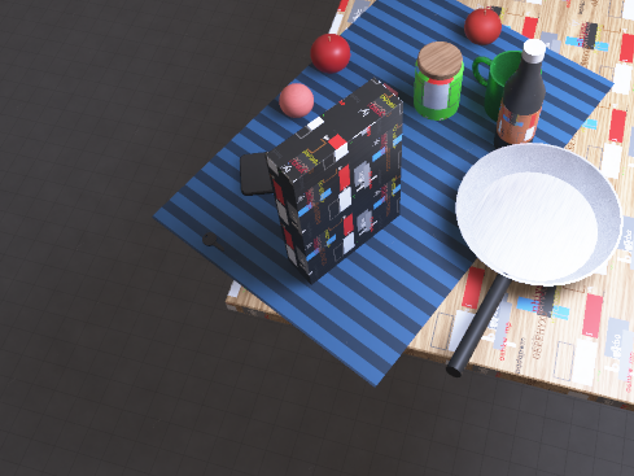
point-to-point distance the ball @ [296, 100]–the box @ [339, 179] - 1.0 ft
the box @ [339, 179] z distance from camera - 3.4 ft
camera-to-ball @ [296, 100] distance - 4.3 ft
the bottle @ [521, 99] → point [302, 275] length - 1.3 ft
sensor-to-point [416, 16] distance - 4.7 ft
shallower of point [571, 474] and the bottle @ [521, 99] - The bottle @ [521, 99]
